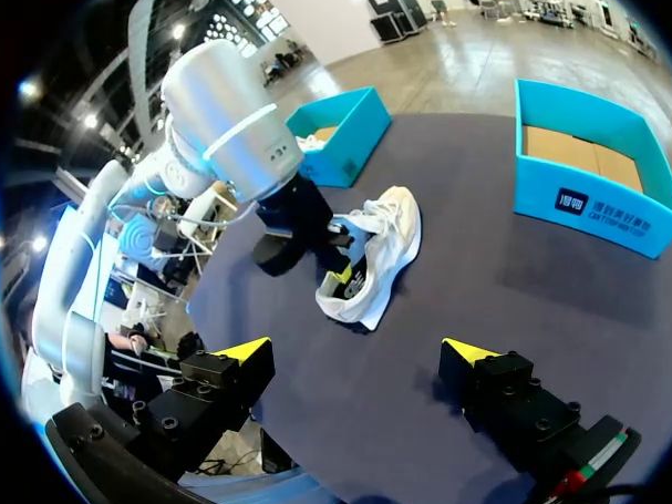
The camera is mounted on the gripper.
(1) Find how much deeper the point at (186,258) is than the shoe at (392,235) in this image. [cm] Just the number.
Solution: 247.6
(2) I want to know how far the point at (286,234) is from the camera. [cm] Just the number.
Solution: 27.0
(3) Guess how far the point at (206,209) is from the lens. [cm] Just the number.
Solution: 171.9
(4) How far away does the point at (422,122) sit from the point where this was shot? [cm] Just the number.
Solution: 58.0
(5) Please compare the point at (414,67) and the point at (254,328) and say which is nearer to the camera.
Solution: point at (254,328)
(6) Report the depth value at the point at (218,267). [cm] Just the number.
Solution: 83.3
